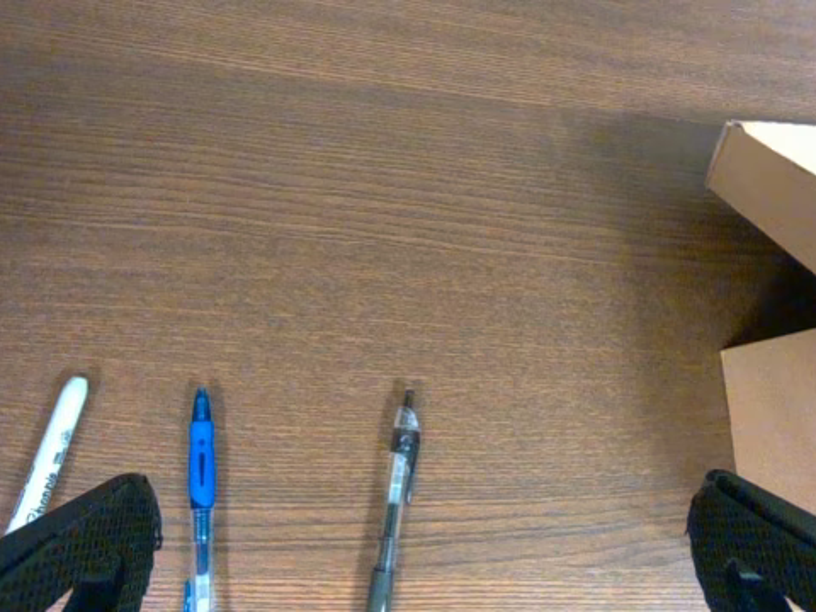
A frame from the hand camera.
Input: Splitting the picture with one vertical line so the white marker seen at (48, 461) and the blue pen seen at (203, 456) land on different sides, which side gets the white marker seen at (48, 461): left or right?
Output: left
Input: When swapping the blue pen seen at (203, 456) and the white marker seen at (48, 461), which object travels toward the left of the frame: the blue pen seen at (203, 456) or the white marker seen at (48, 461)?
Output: the blue pen
